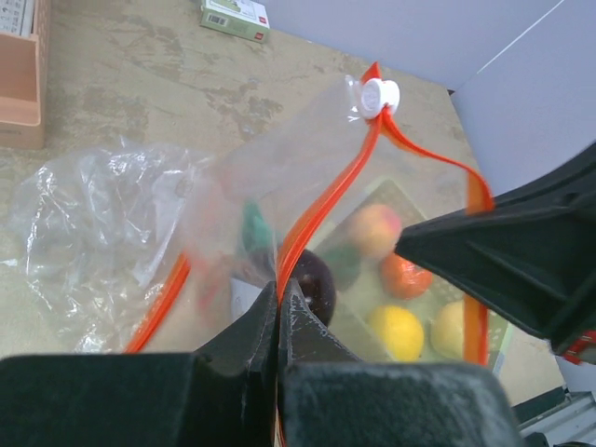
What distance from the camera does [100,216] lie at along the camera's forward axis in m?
0.385

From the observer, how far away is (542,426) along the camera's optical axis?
0.589 meters

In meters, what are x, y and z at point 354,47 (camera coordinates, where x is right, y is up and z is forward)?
(0.107, 0.371, 0.748)

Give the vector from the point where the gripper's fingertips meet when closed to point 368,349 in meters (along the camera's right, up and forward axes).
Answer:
(0.085, -0.120, 0.278)

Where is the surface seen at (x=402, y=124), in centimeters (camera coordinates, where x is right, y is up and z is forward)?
(20.6, 21.1, 74.2)

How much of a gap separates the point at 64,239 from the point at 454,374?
41.2 cm

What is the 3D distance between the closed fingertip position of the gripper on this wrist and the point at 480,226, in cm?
9.6

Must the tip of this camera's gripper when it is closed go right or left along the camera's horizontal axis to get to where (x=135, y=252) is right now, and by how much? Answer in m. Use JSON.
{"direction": "left", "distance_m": 0.161}

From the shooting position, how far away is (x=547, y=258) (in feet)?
0.524

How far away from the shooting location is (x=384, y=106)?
14.5 centimetres

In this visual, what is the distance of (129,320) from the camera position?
35.3cm

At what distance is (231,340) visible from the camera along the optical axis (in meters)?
0.085

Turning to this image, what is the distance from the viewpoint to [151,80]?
484mm

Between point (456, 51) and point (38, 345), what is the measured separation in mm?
920

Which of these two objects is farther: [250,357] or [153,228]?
[153,228]

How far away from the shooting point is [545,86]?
0.757 m

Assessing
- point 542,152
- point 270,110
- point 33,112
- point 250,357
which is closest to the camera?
point 250,357

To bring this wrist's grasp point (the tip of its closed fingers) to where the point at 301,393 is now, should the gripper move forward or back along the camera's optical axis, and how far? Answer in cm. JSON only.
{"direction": "back", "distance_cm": 11.7}

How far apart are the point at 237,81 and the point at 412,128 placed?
380 millimetres

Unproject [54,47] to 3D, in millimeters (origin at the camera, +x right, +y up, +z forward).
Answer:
(-302, 219, 436)

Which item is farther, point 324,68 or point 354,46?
point 354,46

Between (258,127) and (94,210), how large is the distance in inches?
10.28

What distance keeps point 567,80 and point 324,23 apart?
503 millimetres

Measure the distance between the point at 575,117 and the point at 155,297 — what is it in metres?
0.821

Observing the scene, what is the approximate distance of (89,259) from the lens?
0.353 metres

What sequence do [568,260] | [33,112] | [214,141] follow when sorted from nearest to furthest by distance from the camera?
[568,260], [33,112], [214,141]

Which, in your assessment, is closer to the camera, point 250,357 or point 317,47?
point 250,357
